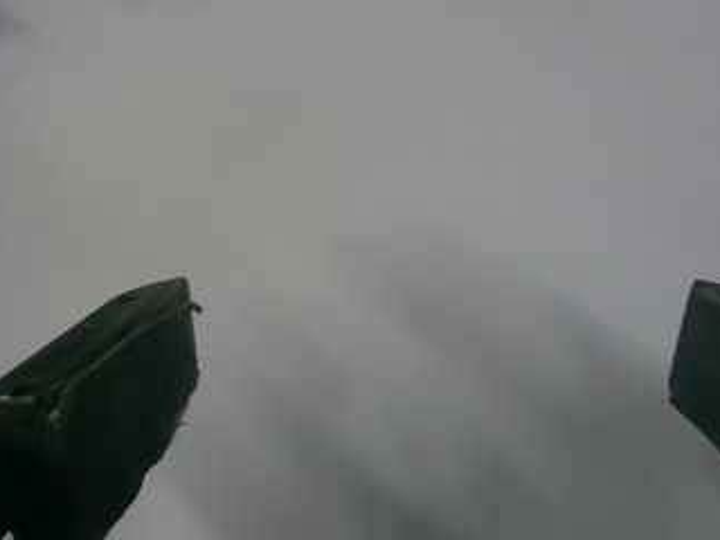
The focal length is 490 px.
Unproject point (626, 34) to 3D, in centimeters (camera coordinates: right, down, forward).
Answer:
(13.3, -11.8, 23.7)

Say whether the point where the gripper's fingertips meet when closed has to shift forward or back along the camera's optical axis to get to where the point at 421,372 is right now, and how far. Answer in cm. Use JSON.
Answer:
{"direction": "forward", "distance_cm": 3.8}

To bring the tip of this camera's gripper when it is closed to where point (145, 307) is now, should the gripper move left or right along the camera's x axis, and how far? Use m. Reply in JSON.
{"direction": "left", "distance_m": 0.048}

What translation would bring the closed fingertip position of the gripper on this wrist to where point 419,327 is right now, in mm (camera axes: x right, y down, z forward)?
(6, 10, 47)

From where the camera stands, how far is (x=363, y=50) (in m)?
0.253

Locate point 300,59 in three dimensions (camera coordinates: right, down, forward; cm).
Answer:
(-3.0, -10.9, 25.3)

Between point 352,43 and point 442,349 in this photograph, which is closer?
point 442,349

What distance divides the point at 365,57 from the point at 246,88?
0.204 ft

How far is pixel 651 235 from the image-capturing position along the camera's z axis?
169mm

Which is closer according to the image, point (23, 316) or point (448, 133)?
point (23, 316)

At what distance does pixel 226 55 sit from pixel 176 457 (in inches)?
8.18

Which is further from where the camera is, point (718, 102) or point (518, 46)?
point (518, 46)

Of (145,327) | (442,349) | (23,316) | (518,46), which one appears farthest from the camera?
(518,46)

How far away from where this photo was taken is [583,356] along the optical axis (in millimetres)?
146

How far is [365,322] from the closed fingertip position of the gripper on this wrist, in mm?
52

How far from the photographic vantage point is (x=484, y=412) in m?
0.140

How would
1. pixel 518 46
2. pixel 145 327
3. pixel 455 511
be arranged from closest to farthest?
pixel 145 327
pixel 455 511
pixel 518 46

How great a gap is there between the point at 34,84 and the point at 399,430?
0.870 ft

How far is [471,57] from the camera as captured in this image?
0.240m

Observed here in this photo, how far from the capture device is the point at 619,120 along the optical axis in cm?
20.3

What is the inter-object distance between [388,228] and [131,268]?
0.097m

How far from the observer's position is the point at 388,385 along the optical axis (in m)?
0.149

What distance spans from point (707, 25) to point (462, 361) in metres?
0.223

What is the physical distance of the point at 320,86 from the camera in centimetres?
23.8

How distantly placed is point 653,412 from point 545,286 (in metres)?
0.049

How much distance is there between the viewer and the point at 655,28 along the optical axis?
238 millimetres

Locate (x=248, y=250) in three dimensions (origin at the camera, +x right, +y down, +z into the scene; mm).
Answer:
(-41, -7, 185)
